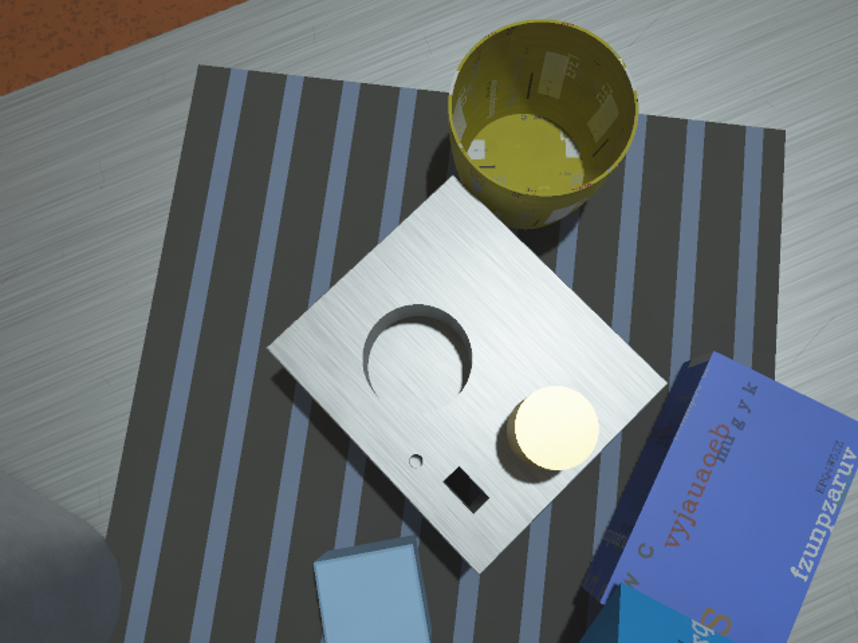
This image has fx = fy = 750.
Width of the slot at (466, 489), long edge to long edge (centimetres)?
0.9 cm
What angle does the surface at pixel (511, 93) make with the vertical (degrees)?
10°
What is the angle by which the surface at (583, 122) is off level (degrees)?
80°
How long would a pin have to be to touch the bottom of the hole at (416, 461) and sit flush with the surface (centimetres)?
0.8 cm
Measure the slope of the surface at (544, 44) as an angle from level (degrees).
87°
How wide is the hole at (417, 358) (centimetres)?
4.3 cm
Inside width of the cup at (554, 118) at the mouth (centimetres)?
7.1 cm
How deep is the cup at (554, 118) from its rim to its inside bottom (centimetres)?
6.5 cm
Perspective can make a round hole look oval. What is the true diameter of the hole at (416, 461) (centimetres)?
0.5 cm
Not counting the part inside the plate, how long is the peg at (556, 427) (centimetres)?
3.4 cm
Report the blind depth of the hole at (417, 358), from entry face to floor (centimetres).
2.5 cm
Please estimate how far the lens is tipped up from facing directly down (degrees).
10°
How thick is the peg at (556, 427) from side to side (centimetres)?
2.8 cm
